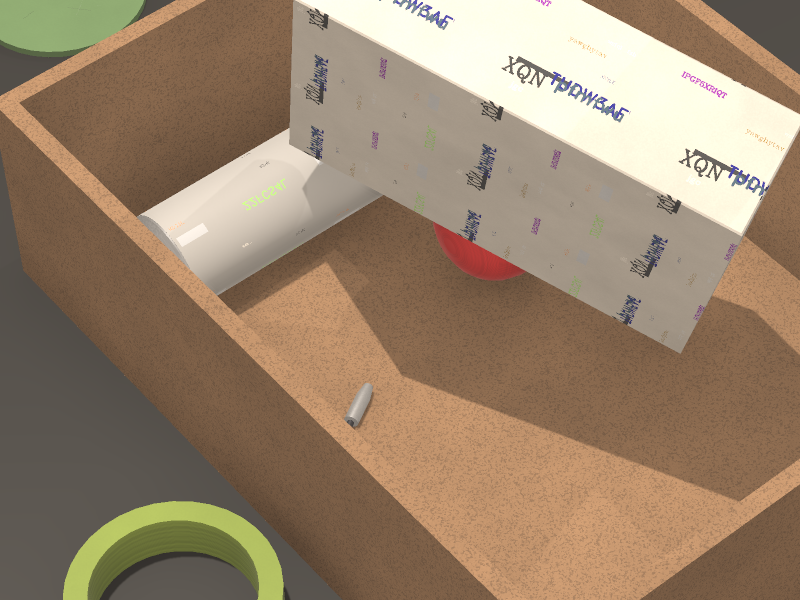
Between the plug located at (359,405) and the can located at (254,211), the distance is 0.11m.
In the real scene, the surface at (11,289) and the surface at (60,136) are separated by 0.09m, point to point.
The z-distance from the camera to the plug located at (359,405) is 1.25m.
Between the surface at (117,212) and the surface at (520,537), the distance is 0.24m.
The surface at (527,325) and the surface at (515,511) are 0.11m apart.
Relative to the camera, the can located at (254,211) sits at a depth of 1.27m.
